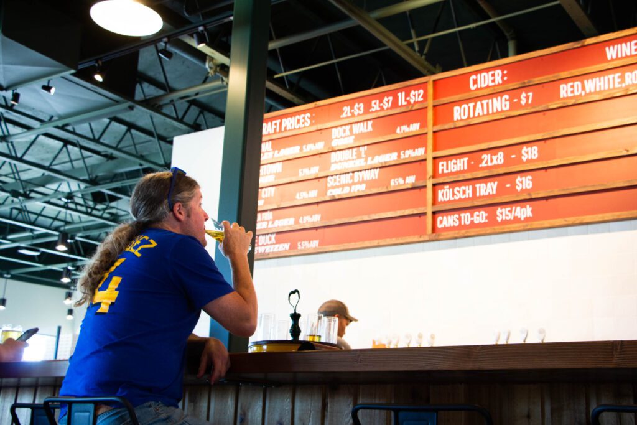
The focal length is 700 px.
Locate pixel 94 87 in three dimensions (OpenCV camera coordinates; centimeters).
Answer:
(-244, -136, 769)

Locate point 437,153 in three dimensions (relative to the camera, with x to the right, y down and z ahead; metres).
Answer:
(0.89, -0.44, 5.29)

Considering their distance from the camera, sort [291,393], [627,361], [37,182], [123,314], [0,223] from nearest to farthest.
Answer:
[627,361] < [123,314] < [291,393] < [37,182] < [0,223]

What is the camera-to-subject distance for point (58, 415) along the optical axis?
3230mm

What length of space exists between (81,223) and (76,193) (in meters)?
3.22

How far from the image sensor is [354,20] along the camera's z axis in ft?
20.7

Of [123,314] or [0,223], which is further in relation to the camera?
[0,223]

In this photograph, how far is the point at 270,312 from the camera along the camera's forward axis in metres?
6.07

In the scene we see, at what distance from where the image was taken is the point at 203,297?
2.12m

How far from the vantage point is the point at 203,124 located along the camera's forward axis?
33.6 ft

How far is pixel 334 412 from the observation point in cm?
248

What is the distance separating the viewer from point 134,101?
8195 mm

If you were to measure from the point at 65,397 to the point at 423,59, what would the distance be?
5.38 meters

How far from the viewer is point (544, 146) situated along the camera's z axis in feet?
15.7

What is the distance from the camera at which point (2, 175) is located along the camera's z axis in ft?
39.5

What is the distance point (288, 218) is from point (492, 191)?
183 cm

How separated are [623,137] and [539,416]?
2.94 meters

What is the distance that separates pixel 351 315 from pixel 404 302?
1.62 ft

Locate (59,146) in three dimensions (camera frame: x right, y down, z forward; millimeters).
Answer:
(-4207, -1071, 11445)

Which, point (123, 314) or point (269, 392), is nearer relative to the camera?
point (123, 314)

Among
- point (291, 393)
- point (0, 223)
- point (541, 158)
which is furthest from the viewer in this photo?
point (0, 223)

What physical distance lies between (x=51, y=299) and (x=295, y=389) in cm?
1962

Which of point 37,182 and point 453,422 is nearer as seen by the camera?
point 453,422
